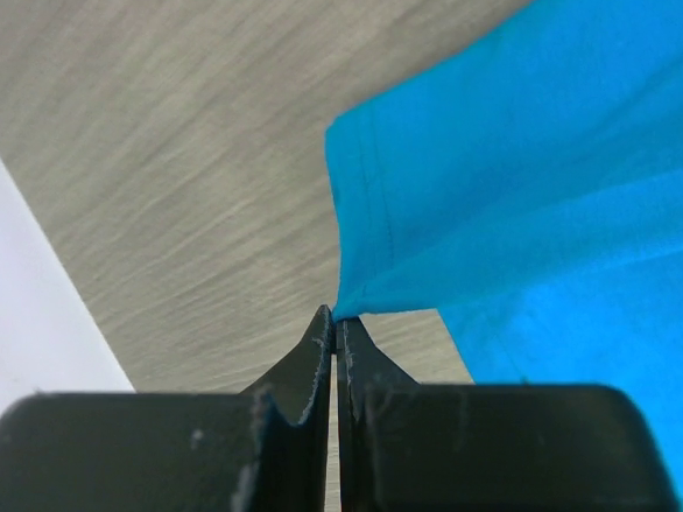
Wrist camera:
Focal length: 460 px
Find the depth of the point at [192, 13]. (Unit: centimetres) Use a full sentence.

Seen from the camera, the point at [192, 13] lies at a depth of 22.4 centimetres.

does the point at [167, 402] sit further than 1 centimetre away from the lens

Yes.

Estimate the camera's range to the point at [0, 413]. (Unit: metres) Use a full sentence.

The point at [0, 413] is at a depth of 0.314 metres.

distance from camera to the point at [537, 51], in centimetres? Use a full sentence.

Looking through the camera, the point at [537, 51] is about 16.4 centimetres away.

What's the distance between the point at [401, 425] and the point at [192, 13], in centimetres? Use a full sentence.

The estimated distance from the point at [192, 13] to the point at [401, 425] is 24.4 centimetres.

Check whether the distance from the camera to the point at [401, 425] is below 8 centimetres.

Yes.

